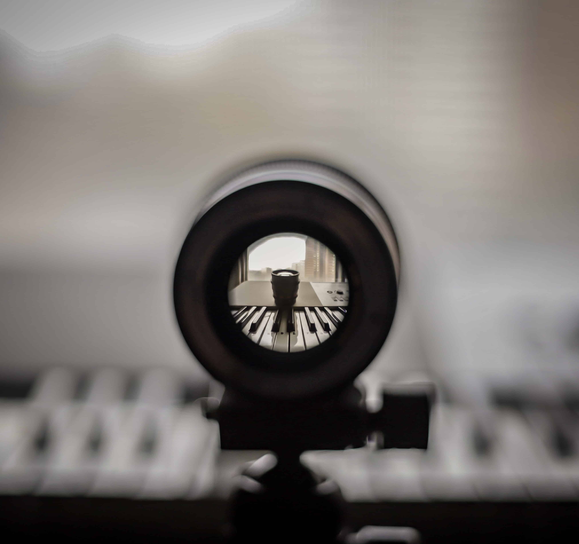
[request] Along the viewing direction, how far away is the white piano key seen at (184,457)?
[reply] ~192 millimeters
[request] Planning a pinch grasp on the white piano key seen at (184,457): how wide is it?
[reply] ~25 millimeters
